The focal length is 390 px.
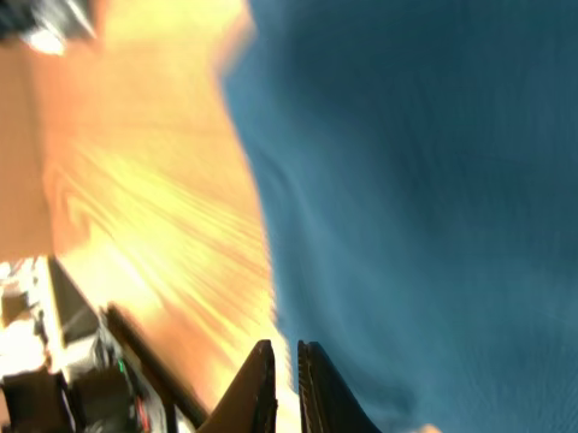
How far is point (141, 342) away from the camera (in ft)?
1.63

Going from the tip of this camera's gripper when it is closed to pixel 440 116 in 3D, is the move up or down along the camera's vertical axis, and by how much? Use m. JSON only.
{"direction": "up", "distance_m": 0.069}

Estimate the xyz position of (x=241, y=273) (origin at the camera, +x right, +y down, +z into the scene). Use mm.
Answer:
(-33, 40, 278)

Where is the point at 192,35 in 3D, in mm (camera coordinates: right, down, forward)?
(-66, -124, 267)

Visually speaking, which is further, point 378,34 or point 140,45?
point 140,45

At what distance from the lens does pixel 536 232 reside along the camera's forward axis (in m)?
0.12

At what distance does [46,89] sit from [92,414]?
50.2 centimetres

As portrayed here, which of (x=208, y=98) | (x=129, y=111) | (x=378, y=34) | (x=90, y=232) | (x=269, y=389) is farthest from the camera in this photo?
(x=90, y=232)

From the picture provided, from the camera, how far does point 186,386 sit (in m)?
0.41

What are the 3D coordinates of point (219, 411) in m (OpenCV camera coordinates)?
(-0.011, 0.030, 0.061)

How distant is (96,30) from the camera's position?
40.6cm

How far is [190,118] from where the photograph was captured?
0.950 ft

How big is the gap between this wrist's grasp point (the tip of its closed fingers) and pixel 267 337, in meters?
0.18

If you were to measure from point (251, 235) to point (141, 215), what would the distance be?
0.20 metres

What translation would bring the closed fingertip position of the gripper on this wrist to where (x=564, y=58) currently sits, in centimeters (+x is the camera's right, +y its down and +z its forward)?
(7.8, -8.0, 1.6)

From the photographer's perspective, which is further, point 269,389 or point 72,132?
point 72,132

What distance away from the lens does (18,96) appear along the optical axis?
74.8 cm

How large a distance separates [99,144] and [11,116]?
426mm

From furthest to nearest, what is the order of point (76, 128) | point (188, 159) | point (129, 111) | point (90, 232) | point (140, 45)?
point (90, 232), point (76, 128), point (129, 111), point (140, 45), point (188, 159)

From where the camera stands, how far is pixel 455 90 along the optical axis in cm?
13.0

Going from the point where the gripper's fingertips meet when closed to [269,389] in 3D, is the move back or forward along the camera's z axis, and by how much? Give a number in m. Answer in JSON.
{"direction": "back", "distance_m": 0.023}

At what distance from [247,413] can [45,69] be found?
714mm

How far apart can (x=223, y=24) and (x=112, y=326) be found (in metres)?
0.45

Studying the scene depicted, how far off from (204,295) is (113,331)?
0.26m

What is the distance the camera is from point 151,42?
12.41 inches

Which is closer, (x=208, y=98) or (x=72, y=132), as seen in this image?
(x=208, y=98)

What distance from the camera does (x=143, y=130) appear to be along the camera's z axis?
14.19 inches
